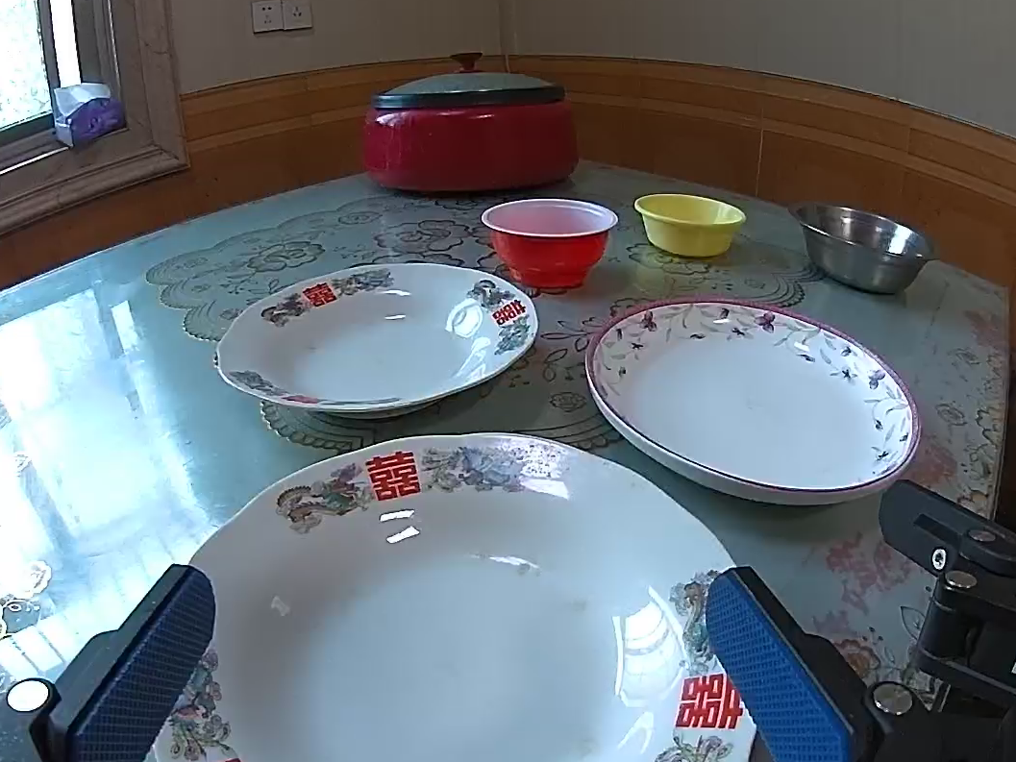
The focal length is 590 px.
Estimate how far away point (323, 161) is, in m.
1.527
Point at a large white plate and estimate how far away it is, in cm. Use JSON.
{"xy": [455, 696], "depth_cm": 19.5}
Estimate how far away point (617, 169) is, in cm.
92.7
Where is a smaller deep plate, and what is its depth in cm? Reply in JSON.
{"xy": [378, 340], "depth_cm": 40.7}
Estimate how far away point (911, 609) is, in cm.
19.6
